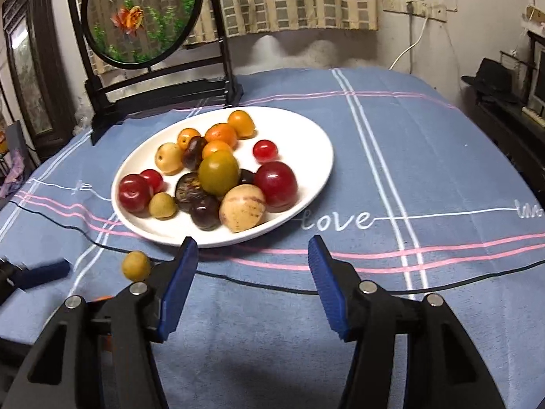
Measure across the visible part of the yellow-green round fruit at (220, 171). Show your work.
Real size ≈ 4.0 cm
Edge pixels: (201, 187), (236, 159)
Size in pixels = sqrt((236 - 201)^2 + (187 - 159)^2) = 45 px
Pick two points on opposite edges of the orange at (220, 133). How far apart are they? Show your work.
Real size ≈ 3.9 cm
Edge pixels: (208, 130), (237, 138)
Size in pixels = sqrt((237 - 208)^2 + (138 - 130)^2) = 30 px
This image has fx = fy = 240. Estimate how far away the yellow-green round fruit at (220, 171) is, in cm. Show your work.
Distance = focal length * real size / size in pixels = 240 * 4.0 / 45 = 21.3 cm
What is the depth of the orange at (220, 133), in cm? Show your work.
Distance = focal length * real size / size in pixels = 240 * 3.9 / 30 = 31.2 cm
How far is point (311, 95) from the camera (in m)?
0.412
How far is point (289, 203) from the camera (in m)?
0.209
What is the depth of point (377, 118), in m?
0.314
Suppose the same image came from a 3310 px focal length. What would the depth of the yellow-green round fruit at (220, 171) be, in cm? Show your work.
Distance = focal length * real size / size in pixels = 3310 * 4.0 / 45 = 294.2 cm
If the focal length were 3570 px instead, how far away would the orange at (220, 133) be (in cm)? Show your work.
Distance = focal length * real size / size in pixels = 3570 * 3.9 / 30 = 464.1 cm
